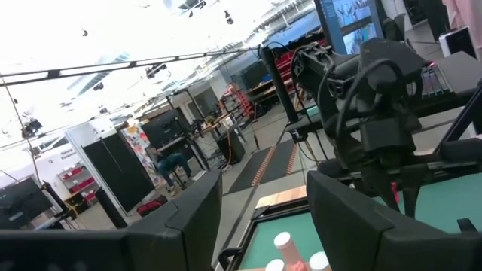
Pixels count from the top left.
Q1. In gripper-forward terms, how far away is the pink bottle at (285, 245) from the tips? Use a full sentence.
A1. Along the tool axis, the pink bottle at (285, 245) sits beyond the tool tip by 178 millimetres.

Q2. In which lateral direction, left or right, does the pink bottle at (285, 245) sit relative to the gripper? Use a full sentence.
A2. To line up with the pink bottle at (285, 245), the gripper must shift right.

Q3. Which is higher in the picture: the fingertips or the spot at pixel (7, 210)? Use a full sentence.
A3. The fingertips are higher in the picture.

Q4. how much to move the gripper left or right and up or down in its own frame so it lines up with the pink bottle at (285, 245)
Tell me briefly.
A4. Move 49 millimetres to the right and 209 millimetres down.

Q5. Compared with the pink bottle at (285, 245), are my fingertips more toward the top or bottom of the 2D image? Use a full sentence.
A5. The fingertips are nearer the top of the 2D image than the pink bottle at (285, 245).

